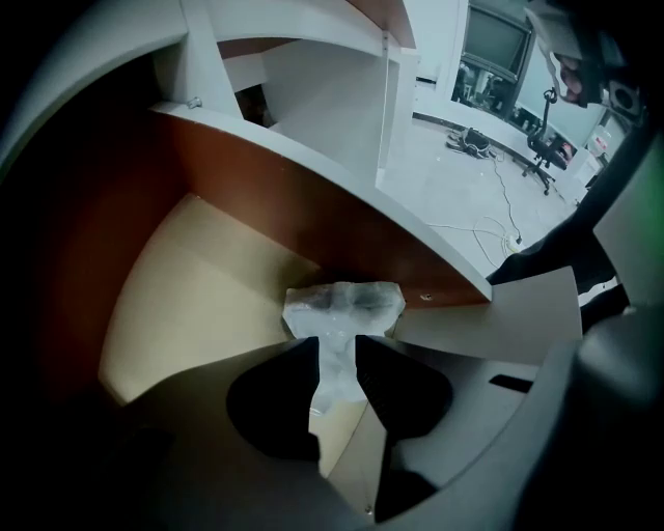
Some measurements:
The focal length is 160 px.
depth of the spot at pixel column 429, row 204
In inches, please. 31.9 inches.
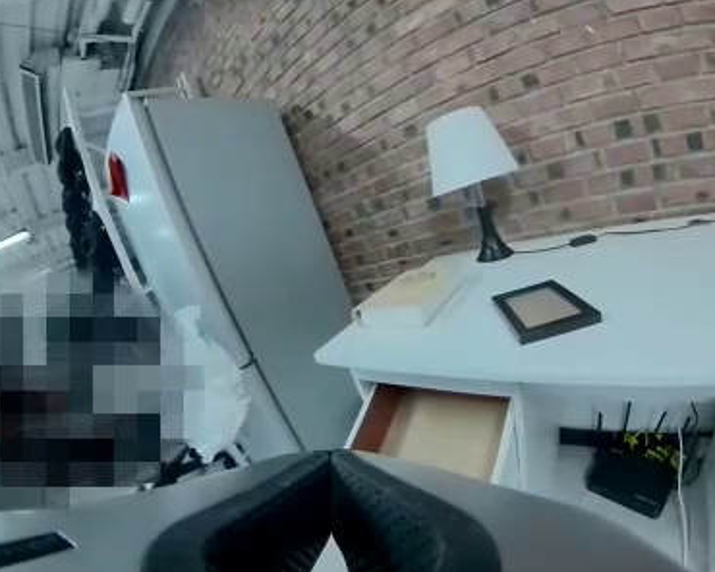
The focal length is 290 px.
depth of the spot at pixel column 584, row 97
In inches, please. 22.0 inches.
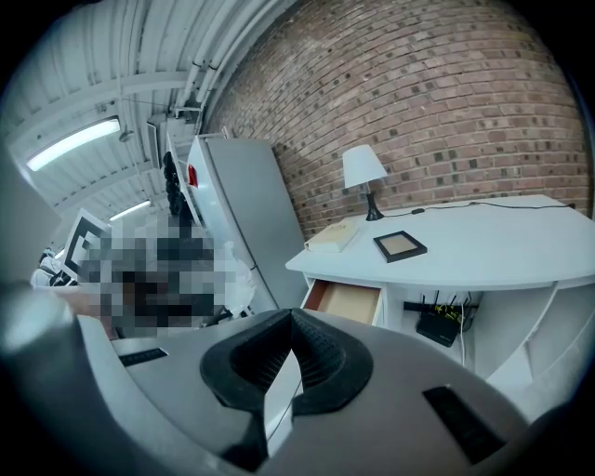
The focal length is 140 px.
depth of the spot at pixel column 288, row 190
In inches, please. 45.6 inches.
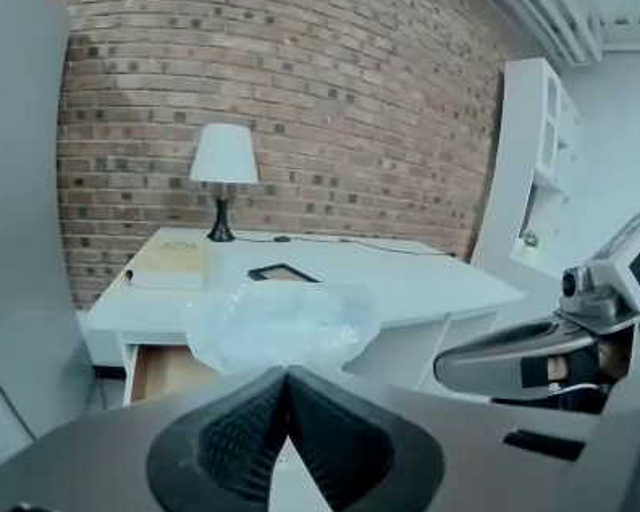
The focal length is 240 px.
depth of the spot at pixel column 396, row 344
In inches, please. 34.5 inches.
